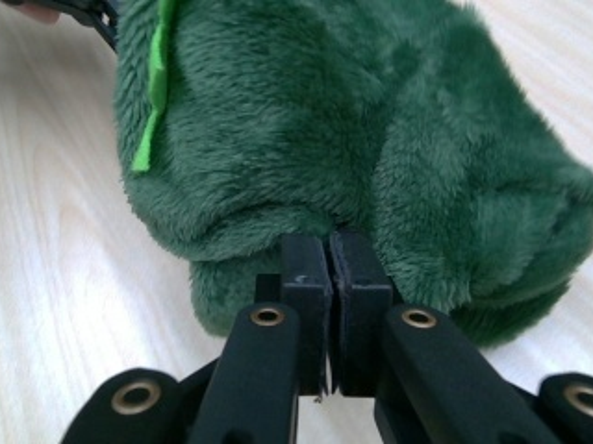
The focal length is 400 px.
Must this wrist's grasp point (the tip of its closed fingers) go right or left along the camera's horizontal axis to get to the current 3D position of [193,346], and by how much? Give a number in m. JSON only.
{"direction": "left", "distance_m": 0.042}

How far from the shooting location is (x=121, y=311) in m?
0.15

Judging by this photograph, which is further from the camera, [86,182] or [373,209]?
[86,182]

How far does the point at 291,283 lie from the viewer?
0.07 meters

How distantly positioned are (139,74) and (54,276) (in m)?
0.10

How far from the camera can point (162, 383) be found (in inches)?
2.23

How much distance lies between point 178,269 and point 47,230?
6.6cm

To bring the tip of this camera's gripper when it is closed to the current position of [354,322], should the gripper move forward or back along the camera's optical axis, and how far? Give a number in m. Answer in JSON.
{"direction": "back", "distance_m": 0.039}

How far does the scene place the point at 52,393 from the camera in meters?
0.14

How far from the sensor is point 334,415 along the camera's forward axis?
13.4 centimetres

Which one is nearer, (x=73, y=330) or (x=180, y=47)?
(x=180, y=47)

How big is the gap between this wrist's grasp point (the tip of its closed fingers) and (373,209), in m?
0.02

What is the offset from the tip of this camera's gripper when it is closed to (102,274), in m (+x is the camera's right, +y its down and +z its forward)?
(-0.083, 0.015, 0.049)

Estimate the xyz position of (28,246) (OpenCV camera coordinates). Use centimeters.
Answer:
(-11.7, 1.1, 17.0)

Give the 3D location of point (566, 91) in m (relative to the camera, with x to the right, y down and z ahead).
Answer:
(0.126, -0.061, 0.193)

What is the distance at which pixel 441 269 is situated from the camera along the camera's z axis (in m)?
0.09

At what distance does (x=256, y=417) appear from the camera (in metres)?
0.05

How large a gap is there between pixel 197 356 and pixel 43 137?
14.2cm

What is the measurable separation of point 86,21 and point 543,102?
0.638 feet

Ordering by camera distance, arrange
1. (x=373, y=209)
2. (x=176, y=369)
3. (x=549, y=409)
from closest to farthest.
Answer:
(x=549, y=409) → (x=373, y=209) → (x=176, y=369)

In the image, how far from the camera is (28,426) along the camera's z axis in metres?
0.14

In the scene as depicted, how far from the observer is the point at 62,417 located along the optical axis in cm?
13.7

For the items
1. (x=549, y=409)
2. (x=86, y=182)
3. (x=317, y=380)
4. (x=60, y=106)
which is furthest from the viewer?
(x=60, y=106)

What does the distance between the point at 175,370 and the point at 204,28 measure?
4.46 inches

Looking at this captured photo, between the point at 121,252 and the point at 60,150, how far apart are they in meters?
0.07

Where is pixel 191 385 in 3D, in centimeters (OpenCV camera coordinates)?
(-1.6, 2.5, 6.0)

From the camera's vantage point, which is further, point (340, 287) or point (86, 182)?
point (86, 182)
